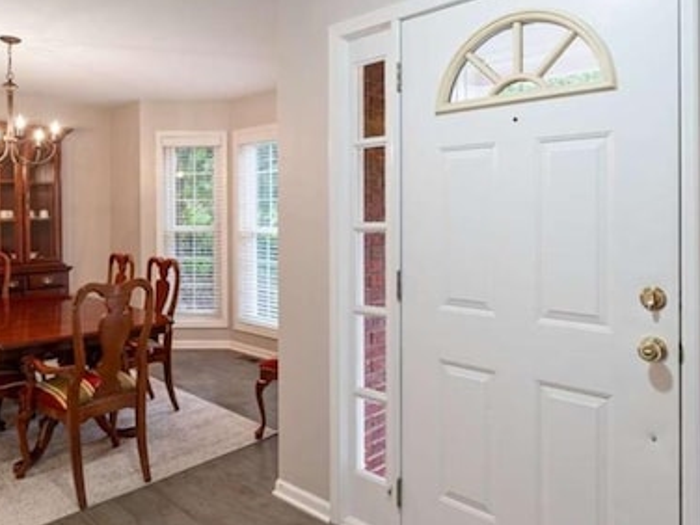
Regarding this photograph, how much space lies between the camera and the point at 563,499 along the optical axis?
6.18 ft

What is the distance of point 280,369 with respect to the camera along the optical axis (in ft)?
9.18

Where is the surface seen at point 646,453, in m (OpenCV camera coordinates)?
(0.84, 0.54, 1.70)

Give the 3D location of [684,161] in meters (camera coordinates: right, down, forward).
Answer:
(0.90, -0.28, 1.57)

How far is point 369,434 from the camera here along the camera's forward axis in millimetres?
2467

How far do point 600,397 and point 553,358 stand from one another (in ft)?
0.55

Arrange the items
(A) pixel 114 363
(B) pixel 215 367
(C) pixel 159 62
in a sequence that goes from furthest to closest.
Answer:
(B) pixel 215 367
(C) pixel 159 62
(A) pixel 114 363

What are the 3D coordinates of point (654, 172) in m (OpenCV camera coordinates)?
(0.85, -0.26, 1.62)

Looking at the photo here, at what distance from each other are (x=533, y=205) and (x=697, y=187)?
18.0 inches

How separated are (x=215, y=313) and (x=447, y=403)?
4.10 meters

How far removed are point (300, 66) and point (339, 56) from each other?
9.9 inches

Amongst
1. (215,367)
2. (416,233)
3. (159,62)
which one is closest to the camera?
(416,233)

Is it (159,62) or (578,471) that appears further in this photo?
(159,62)

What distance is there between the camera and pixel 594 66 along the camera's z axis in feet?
5.64

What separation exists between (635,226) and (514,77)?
61 cm

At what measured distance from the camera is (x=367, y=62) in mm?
2315

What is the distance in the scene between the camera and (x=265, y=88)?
5.16 m

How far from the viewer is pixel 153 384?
15.3ft

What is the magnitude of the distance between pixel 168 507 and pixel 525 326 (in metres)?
1.85

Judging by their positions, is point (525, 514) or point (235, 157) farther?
point (235, 157)

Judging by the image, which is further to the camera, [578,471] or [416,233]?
[416,233]

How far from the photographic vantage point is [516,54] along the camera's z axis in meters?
1.87

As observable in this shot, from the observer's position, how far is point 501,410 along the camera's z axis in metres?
2.00
